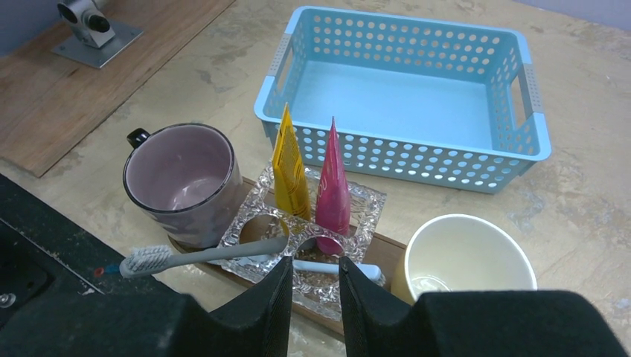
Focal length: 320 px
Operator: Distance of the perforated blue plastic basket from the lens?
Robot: Roughly 47.6 cm.
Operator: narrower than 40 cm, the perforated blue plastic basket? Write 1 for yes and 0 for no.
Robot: 1
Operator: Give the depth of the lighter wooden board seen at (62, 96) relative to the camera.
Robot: Roughly 44.6 cm.
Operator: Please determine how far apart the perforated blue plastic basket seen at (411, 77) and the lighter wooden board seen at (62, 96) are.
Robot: Roughly 49.8 cm.
